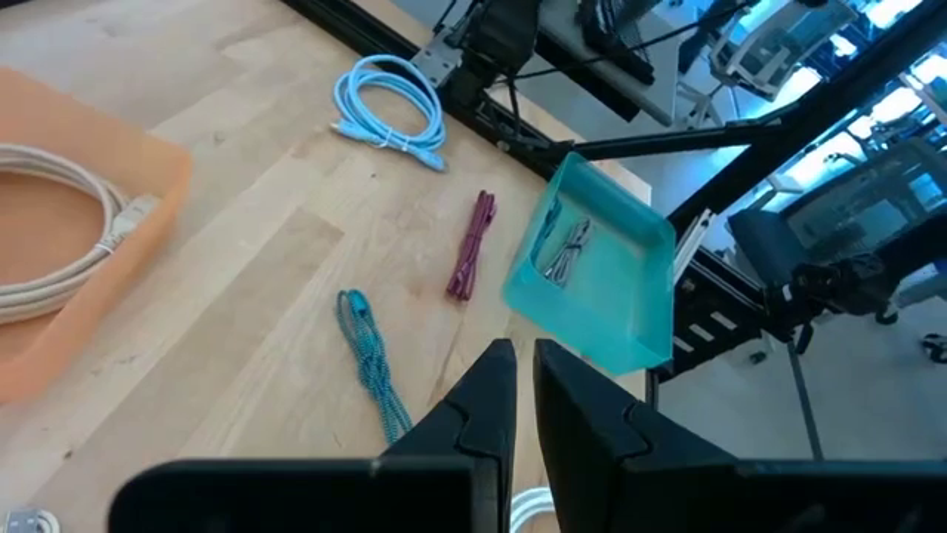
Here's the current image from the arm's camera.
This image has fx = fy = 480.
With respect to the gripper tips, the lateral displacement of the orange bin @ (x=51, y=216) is 31.6 cm left.
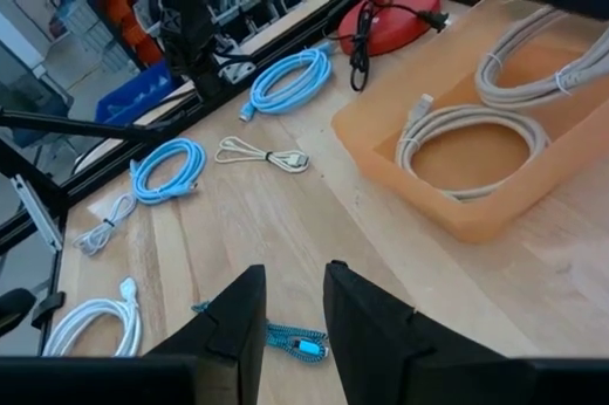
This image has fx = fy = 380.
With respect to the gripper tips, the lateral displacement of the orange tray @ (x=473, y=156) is 20.0 cm right.
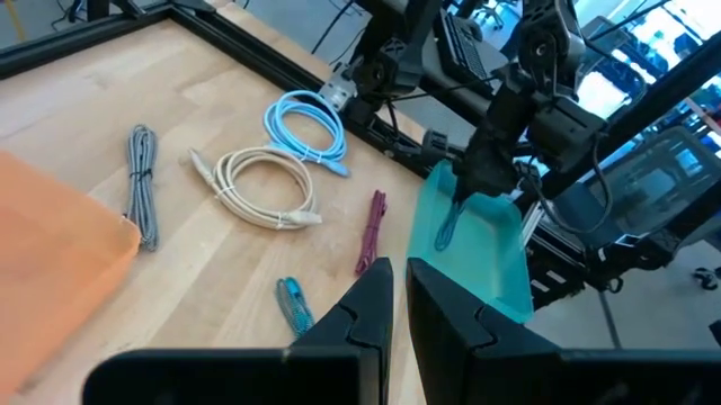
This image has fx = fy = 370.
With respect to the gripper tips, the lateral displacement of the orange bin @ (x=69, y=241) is 28.5 cm left.
